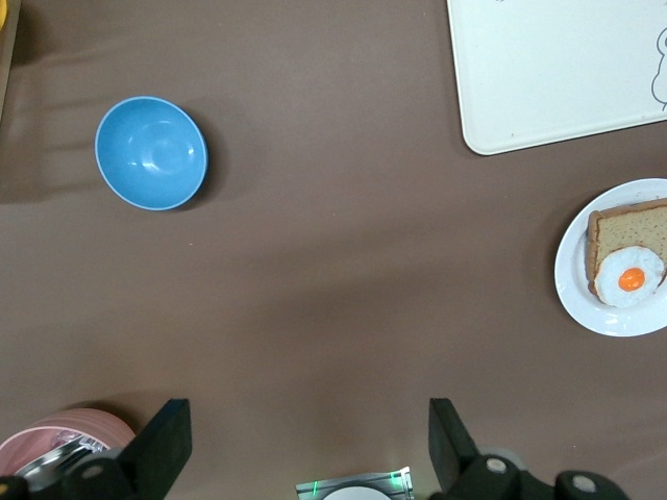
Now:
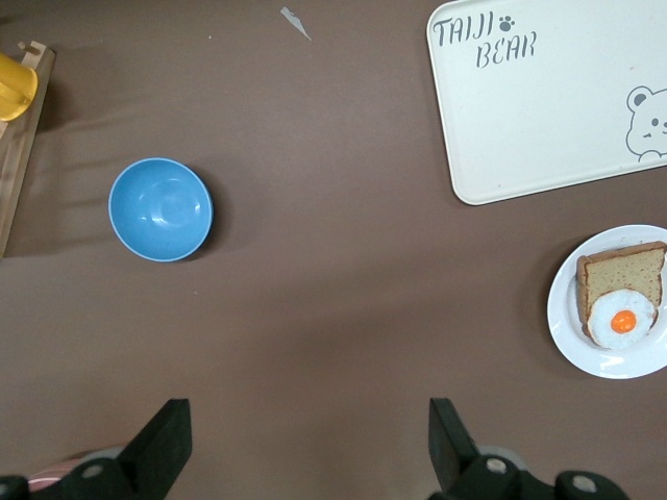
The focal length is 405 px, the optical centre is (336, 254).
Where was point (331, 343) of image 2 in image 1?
[332, 297]
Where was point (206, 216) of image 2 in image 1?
[201, 162]
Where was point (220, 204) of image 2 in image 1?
[215, 150]
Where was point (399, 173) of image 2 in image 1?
[407, 119]
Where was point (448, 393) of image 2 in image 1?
[449, 348]
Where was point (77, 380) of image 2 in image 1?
[72, 332]
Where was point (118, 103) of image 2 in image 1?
[100, 35]
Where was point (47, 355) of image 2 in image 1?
[39, 307]
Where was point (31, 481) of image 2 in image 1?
[31, 429]
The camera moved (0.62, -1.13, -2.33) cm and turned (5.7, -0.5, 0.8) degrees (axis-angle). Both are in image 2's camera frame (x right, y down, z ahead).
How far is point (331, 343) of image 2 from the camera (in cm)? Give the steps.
Same point in image 1: (332, 297)
Lens distortion: small
Without the rotation = (332, 297) rotated by (-5.7, 0.5, -0.8) degrees = (336, 338)
Shift in x = 336 − 331 = 5 px, too small to triangulate
Depth by eye ≈ 60.0 cm
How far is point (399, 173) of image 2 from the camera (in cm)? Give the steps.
Same point in image 1: (407, 119)
Lens distortion: small
Without the rotation = (407, 119) rotated by (-5.7, 0.5, -0.8) degrees = (407, 161)
Shift in y = 161 − 173 = -12 px
Pixels from centre = 161 − 254 = -93 px
Depth = (focal length × move down − pixels from centre × move ahead) / shift = (405 × (-1.13) − (-93) × (-2.33)) / (-12) = (-457.65 − 216.69) / (-12) = -674.34 / (-12) = 56.2 cm
